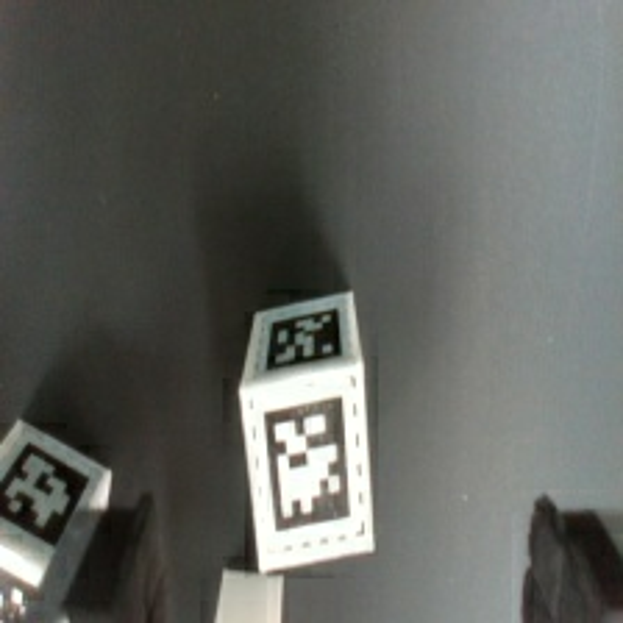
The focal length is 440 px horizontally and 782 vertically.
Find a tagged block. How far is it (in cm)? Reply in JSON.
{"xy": [301, 387], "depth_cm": 10.8}
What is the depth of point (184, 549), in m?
0.150
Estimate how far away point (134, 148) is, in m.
0.126
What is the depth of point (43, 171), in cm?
12.6
